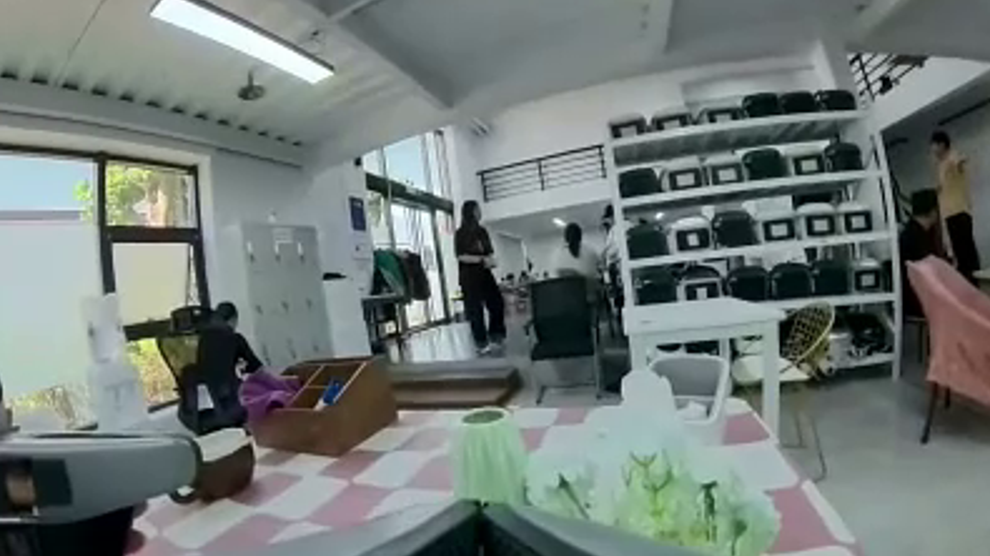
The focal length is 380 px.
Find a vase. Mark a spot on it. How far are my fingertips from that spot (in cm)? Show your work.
Where the fingertips would meet: at (464, 493), depth ≈ 10.7 cm
Vase: at (489, 457), depth ≈ 21.9 cm
Ahead = object depth − fingertip depth = 21.9 − 10.7 = 11.2 cm
Right of the fingertips ≈ 0.8 cm
Down from the fingertips ≈ 3.2 cm
Straight-line distance = √(ahead² + right² + down²) = √(11.2² + 0.8² + 3.2²) = 11.7 cm
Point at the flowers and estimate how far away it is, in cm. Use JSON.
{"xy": [655, 489], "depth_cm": 18.1}
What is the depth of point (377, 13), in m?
2.066
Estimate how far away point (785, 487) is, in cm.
26.3
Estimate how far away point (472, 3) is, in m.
2.125
